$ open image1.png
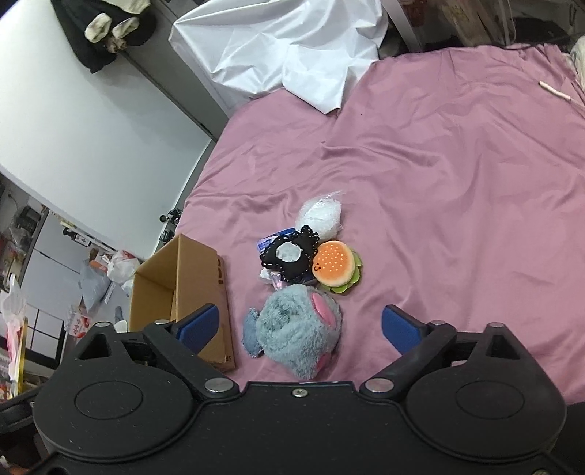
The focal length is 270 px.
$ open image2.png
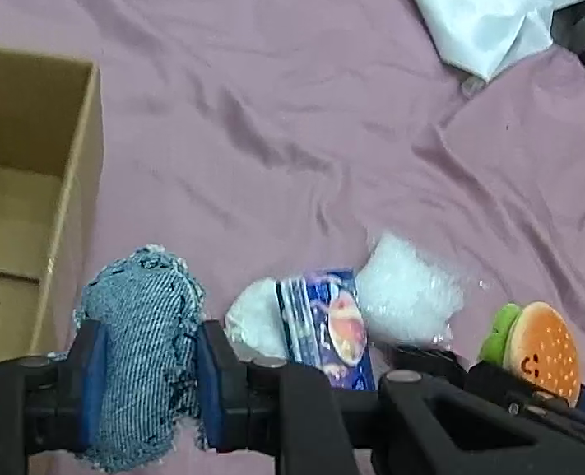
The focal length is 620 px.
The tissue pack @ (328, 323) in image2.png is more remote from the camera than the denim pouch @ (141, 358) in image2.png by six inches.
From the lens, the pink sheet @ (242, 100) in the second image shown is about fifteen inches away.
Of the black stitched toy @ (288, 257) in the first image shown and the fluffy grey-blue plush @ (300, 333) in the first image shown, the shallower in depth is the fluffy grey-blue plush.
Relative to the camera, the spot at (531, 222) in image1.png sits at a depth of eight inches.
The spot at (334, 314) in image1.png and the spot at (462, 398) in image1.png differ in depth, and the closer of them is the spot at (462, 398) in image1.png.
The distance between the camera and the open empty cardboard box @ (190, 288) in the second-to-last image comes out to thirteen inches.
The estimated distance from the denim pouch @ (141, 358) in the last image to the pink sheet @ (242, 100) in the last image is eleven inches.
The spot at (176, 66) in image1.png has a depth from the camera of forty-five inches.
